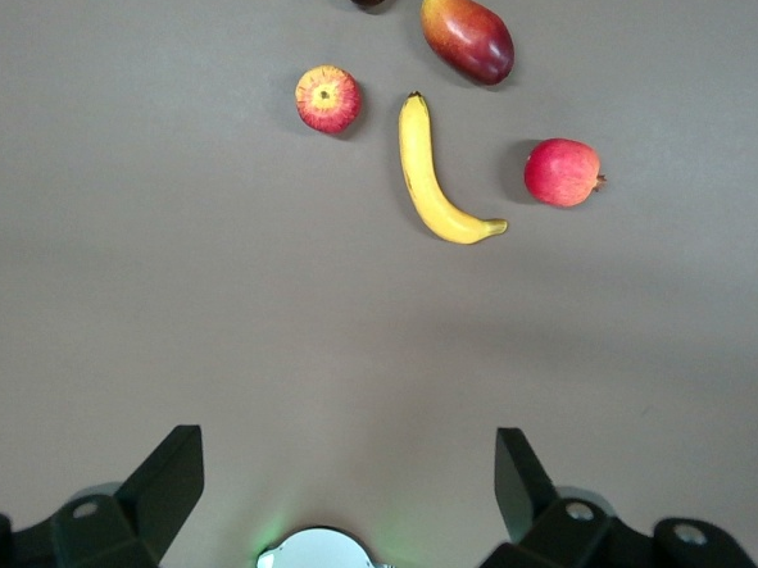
Query: Could you estimate how far the banana is from the fingertips of the gripper? In inches, please. Number only.
Result: 17.2
Query: How far does the pinkish fruit seen at (328, 99) sit from the gripper fingertips? In inches, please. Number only.
Result: 17.1
